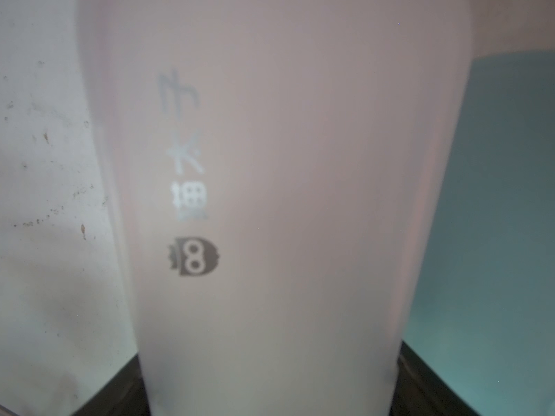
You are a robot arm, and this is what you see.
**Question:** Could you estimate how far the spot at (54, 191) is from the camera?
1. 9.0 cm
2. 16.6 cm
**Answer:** 2. 16.6 cm

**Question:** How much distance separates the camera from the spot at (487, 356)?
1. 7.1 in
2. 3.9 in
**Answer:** 2. 3.9 in

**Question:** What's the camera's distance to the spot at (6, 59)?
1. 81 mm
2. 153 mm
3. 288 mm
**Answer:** 2. 153 mm

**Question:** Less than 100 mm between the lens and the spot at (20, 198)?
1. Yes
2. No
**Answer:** 2. No

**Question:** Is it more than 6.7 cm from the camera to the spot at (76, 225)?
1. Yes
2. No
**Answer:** 1. Yes

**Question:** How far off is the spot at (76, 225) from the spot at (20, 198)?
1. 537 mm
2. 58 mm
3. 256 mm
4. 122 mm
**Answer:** 2. 58 mm

